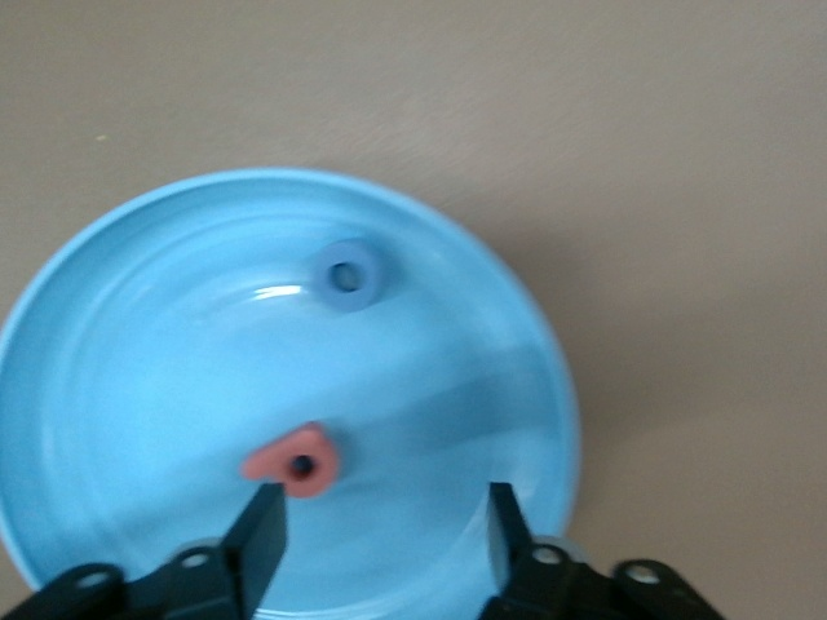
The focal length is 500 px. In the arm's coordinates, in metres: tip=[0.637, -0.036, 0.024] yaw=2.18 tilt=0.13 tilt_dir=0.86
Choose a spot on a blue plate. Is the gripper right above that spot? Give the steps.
Blue plate: at (239, 306)
Going straight down, the gripper lands at: (388, 465)
Offset right in the picture: about -0.051 m
Offset up in the picture: about 0.062 m
Picture right, in the arm's axes = (cos(yaw), sin(yaw)) = (cos(2.18), sin(2.18)) = (-0.572, 0.820)
Picture up, in the arm's axes = (-sin(yaw), cos(yaw)) = (-0.820, -0.572)
Move = offset right * picture right + offset up * picture up = -0.051 * (-0.572, 0.820) + 0.062 * (-0.820, -0.572) = (-0.022, -0.077) m
Goal = tip + move = (0.637, -0.036) + (-0.022, -0.077) = (0.615, -0.113) m
Length of the move = sqrt((-0.022)^2 + (-0.077)^2) = 0.080 m
Lined up (within 0.02 m)? 0.080 >= 0.02, so no
